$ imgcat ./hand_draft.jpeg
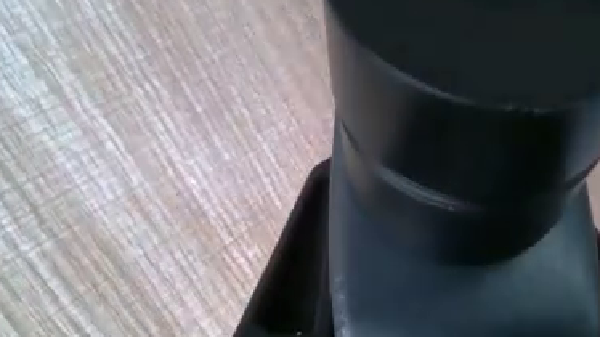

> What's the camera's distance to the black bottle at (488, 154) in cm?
4.8
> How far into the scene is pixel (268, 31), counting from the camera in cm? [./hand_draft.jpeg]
19.8
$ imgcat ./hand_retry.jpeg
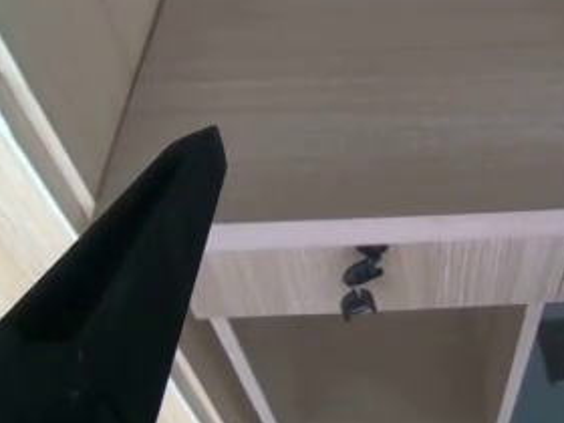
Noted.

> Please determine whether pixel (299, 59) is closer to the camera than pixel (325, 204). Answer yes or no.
no
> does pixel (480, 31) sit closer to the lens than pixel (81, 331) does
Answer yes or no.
no
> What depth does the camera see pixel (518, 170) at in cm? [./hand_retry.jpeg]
42.2
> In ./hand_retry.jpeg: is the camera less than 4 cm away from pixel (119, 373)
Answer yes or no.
no
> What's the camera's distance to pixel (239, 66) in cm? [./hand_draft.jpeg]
19.1
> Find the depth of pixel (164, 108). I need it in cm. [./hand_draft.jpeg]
17.9
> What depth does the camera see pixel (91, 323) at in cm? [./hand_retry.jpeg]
9.2
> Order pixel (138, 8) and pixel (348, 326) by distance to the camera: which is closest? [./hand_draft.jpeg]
pixel (348, 326)
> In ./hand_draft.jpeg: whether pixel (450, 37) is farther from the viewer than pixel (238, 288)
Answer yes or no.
no
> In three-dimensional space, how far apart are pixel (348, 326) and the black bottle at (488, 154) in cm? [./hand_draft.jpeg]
3.5
